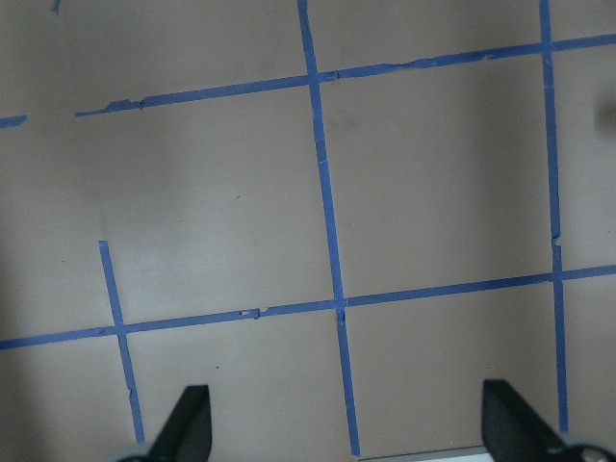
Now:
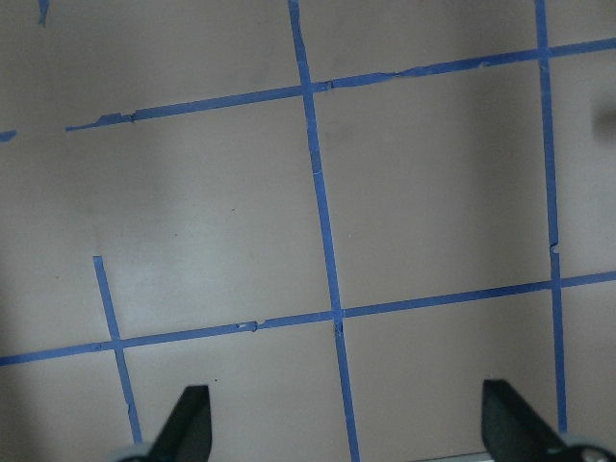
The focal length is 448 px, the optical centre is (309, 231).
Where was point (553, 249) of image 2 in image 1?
[555, 242]
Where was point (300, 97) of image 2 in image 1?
[307, 87]
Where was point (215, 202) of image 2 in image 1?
[220, 189]
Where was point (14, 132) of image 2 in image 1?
[25, 116]
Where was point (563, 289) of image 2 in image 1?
[565, 281]
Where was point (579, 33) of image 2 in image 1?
[582, 28]
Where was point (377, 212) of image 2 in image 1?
[381, 201]
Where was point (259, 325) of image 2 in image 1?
[261, 313]
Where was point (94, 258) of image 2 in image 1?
[100, 243]
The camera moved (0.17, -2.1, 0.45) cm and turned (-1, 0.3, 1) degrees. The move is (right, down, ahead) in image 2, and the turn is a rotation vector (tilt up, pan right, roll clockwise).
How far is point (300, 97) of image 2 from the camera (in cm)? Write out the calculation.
Same point in image 1: (307, 87)
Lens distortion: small
Without the rotation = (307, 87) rotated by (1, -0.3, -1) degrees = (302, 78)
Parallax in y = 78 - 97 = -19 px
Pixels from centre = 78 - 231 = -153 px
Depth = (focal length * move down - pixels from centre * move ahead) / parallax = (448 * (-2.1) - (-153) * 0.45) / (-19) = (-940.8 - (-68.85)) / (-19) = -871.95 / (-19) = 45.9 cm
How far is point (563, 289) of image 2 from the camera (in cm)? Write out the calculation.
Same point in image 1: (565, 281)
Lens distortion: small
Without the rotation = (565, 281) rotated by (1, -0.3, -1) degrees = (562, 269)
Parallax in y = 269 - 289 = -20 px
Pixels from centre = 269 - 231 = 38 px
Depth = (focal length * move down - pixels from centre * move ahead) / parallax = (448 * (-2.1) - 38 * 0.45) / (-20) = (-940.8 - 17.1) / (-20) = -957.9 / (-20) = 47.9 cm
